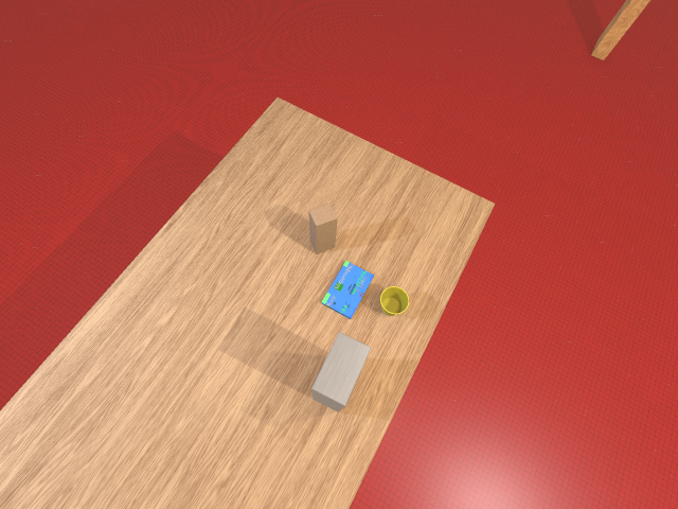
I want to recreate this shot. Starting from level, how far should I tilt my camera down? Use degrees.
66°.
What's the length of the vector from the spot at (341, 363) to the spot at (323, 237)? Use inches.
10.3 inches.
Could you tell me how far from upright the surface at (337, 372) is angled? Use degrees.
90°.
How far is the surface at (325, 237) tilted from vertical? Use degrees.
0°.
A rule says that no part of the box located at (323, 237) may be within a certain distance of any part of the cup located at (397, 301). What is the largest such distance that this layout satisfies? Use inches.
4.9 inches.
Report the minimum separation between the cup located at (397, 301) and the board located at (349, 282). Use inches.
1.3 inches.
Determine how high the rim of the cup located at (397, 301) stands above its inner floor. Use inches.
1.4 inches.
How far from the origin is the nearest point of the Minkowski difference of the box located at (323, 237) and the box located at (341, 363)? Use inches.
7.4 inches.
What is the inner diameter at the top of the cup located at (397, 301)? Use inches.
1.8 inches.
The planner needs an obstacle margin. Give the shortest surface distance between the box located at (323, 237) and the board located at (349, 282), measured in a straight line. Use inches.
1.4 inches.
